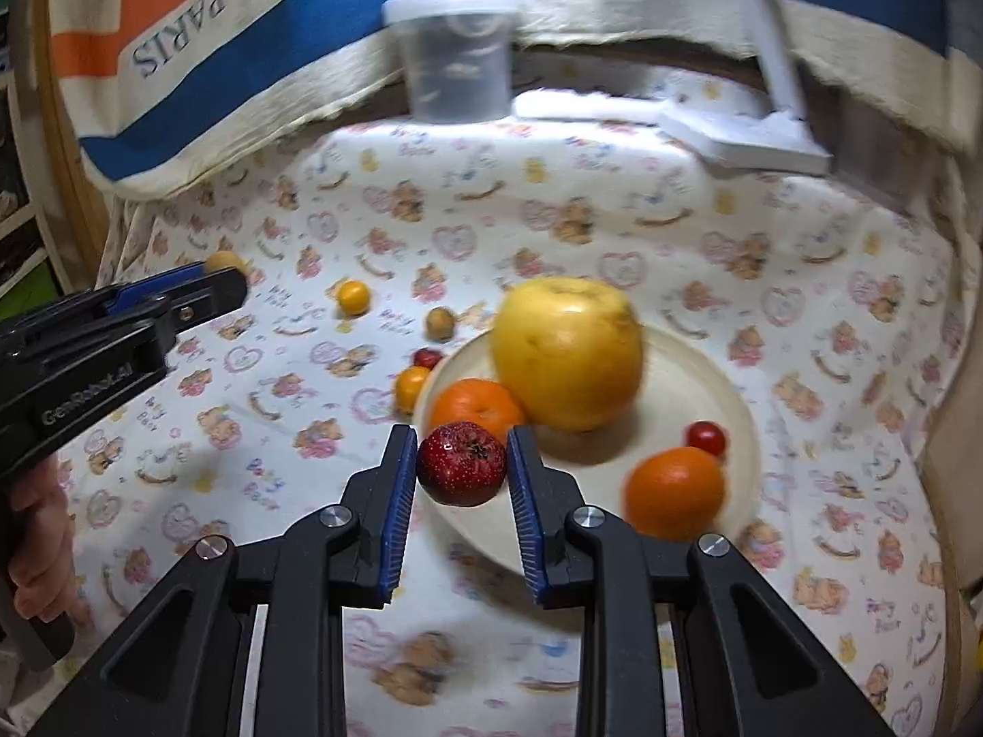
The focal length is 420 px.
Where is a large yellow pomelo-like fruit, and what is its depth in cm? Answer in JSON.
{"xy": [565, 338], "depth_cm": 19.6}
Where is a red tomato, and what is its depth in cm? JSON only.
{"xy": [705, 433], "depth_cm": 20.2}
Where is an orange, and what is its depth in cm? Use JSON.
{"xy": [674, 492], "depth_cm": 15.1}
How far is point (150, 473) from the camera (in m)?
0.212
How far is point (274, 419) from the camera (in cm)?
25.4
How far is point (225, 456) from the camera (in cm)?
22.9
